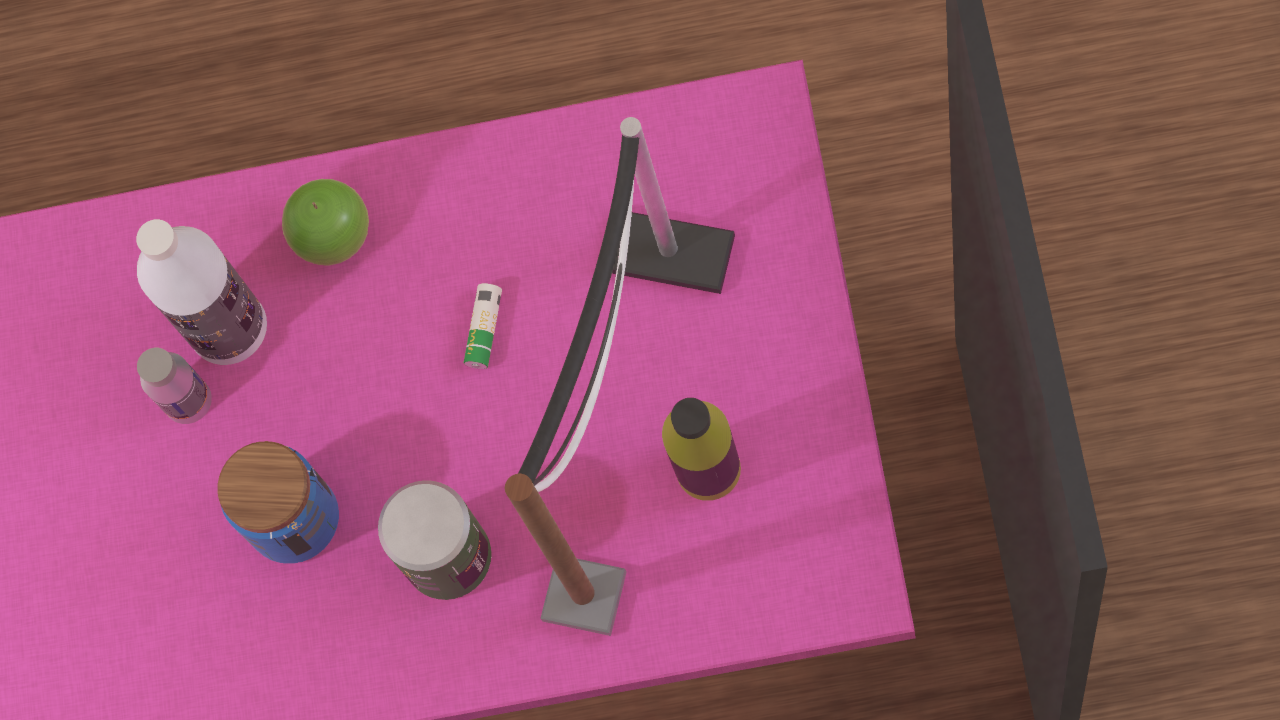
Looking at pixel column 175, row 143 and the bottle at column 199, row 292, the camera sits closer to the bottle at column 199, row 292.
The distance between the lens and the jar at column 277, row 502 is 219 cm.
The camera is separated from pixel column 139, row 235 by 216 cm.
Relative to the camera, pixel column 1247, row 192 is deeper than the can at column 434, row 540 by 105 cm.
